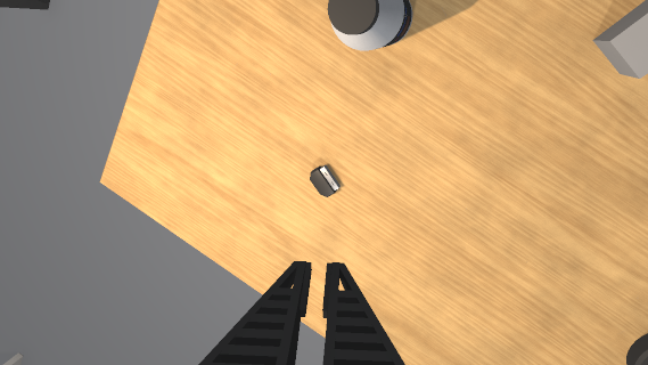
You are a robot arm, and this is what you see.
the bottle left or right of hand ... right
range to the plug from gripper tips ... 29.2 cm
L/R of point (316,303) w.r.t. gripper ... left
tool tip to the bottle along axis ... 15.3 cm
